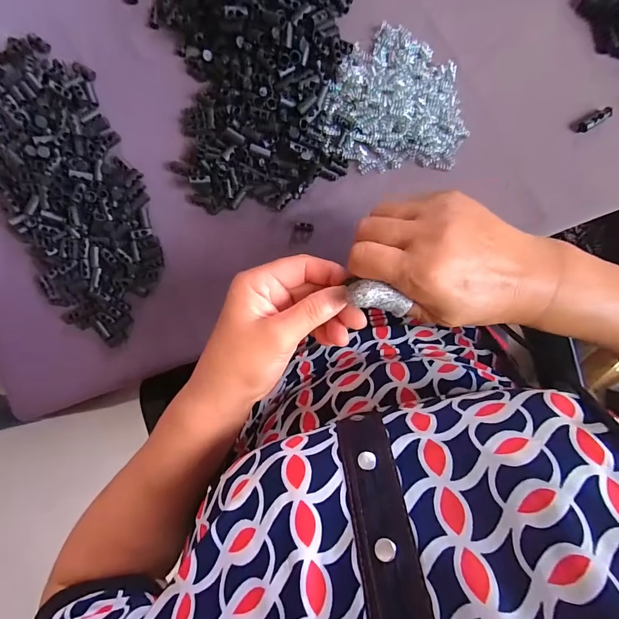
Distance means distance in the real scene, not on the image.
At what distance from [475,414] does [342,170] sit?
0.225m

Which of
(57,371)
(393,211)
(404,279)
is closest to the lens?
(404,279)

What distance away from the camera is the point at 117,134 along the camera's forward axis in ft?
1.134

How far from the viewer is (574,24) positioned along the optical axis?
0.317 meters

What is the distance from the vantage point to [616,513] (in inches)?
6.66

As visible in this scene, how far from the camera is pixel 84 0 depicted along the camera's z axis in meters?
0.356

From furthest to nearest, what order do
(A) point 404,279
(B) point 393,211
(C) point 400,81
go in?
(C) point 400,81 > (B) point 393,211 > (A) point 404,279

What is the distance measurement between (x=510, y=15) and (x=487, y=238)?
0.236m

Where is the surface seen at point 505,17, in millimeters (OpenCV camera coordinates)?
(166, -246, 321)

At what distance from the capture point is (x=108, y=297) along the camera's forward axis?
1.122 ft

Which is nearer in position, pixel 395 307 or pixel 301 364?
pixel 395 307

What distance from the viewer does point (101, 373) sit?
356 mm

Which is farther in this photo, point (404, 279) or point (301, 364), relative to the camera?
point (301, 364)

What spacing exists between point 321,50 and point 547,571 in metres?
0.378

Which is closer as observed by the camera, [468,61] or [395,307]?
[395,307]

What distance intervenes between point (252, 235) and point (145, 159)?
119 millimetres

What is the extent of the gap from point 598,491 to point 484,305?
0.107m

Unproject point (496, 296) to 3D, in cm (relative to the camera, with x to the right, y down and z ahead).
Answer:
(11.3, -0.8, 22.5)

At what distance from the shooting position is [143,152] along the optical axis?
34.5 cm

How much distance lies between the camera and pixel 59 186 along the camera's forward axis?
328mm

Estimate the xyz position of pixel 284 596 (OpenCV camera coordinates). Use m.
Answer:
(-0.012, 0.141, 0.180)

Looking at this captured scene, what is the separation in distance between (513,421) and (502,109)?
10.37 inches

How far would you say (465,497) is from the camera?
0.622 feet
